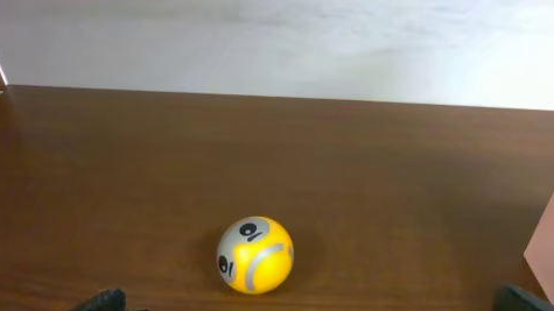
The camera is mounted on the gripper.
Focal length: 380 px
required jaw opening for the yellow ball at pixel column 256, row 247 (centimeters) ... 6
